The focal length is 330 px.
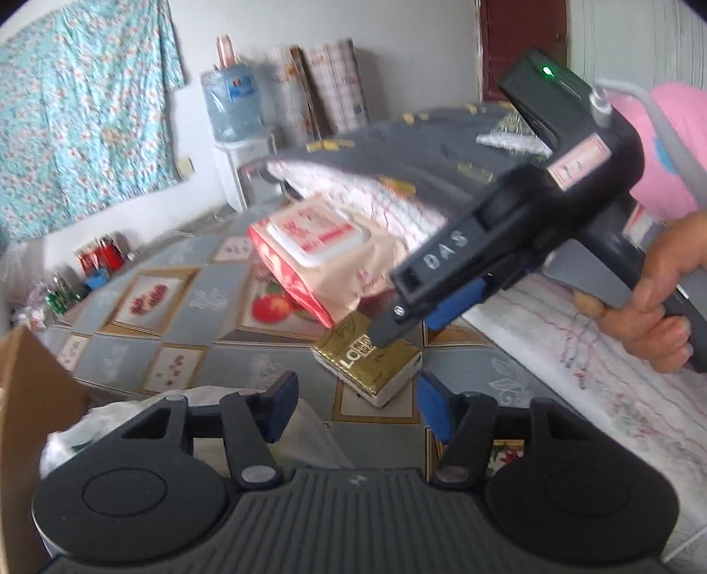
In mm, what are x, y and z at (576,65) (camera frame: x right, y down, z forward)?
(1503, -1634, 1492)

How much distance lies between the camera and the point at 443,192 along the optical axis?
15.02 inches

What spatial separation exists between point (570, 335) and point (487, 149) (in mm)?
441

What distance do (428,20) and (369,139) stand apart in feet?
6.557

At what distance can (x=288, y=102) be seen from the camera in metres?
1.419

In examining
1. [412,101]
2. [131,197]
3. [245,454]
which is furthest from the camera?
[412,101]

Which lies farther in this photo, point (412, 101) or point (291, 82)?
point (412, 101)

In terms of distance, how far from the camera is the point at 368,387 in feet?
0.761

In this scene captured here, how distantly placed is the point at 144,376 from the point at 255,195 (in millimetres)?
1396

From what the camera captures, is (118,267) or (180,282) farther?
(118,267)

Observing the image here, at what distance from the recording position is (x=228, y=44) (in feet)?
3.429

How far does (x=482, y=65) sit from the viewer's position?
6.658 ft

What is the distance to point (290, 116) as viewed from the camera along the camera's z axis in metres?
1.463

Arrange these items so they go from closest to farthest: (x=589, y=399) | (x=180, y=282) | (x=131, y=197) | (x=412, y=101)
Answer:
(x=589, y=399) < (x=180, y=282) < (x=131, y=197) < (x=412, y=101)

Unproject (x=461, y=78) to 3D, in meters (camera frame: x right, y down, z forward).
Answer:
(0.778, -1.689, 2.041)

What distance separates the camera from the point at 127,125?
1.117m

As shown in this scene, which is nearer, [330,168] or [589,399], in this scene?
[589,399]

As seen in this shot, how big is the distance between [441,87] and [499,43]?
667 mm

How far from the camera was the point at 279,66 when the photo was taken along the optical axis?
129.3 centimetres

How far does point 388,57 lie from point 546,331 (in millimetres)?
2106

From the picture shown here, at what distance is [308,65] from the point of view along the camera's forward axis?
136.8cm

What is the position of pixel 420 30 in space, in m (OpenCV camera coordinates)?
(0.407, -1.801, 1.647)
